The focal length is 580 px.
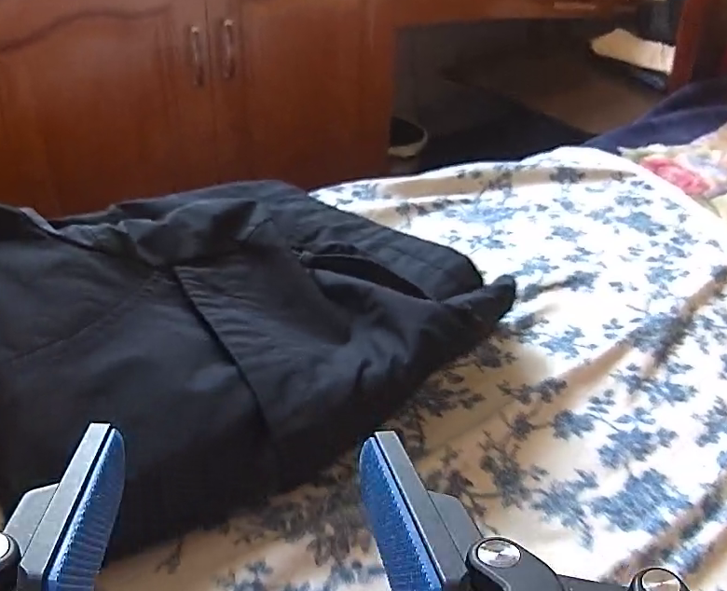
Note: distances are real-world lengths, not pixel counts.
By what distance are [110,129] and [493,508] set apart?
0.74 meters

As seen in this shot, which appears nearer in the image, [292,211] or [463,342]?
[463,342]

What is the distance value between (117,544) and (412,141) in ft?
4.12

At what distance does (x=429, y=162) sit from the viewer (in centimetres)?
138.1

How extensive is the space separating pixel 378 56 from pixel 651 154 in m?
0.54

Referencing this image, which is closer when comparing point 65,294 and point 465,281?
point 65,294

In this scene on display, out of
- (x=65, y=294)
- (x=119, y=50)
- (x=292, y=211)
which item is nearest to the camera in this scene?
(x=65, y=294)

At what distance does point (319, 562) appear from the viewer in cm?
25.7

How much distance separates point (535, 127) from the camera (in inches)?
44.68

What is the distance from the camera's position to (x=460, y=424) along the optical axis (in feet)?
1.13

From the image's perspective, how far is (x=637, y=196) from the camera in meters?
0.64

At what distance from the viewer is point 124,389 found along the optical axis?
253 millimetres

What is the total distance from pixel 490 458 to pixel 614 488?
85 mm

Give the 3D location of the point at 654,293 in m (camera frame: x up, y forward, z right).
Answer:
(0.002, 0.479, 0.270)

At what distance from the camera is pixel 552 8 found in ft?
4.28

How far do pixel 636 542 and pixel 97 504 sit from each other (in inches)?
11.98

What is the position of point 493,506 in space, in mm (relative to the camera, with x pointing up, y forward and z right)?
(-117, 304, 77)

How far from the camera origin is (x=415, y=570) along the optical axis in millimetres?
84

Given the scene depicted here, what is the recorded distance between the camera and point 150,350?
0.28 meters

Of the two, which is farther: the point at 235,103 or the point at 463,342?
the point at 235,103

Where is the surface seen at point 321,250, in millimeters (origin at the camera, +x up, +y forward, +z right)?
(30, 382, -28)

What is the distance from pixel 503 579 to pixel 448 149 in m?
1.42

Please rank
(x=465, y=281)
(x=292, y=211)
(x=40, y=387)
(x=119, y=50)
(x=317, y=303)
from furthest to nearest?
(x=119, y=50) → (x=292, y=211) → (x=465, y=281) → (x=317, y=303) → (x=40, y=387)
